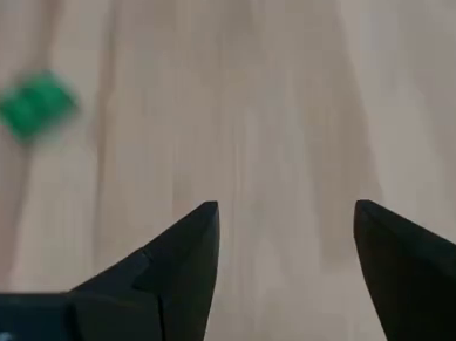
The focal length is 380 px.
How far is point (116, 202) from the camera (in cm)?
23.5
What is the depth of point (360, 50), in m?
0.305
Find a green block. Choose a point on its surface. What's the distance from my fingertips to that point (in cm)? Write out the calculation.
Where the fingertips would meet: pixel (286, 216), depth ≈ 10.9 cm
Green block: pixel (34, 106), depth ≈ 24.1 cm
Ahead = object depth - fingertip depth = 24.1 - 10.9 = 13.2 cm
Right of the fingertips ≈ -14.7 cm
Down from the fingertips ≈ -4.8 cm
Straight-line distance = sqrt(ahead^2 + right^2 + down^2) = sqrt(13.2^2 + (-14.7)^2 + (-4.8)^2) = 20.3 cm
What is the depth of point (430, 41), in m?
0.316
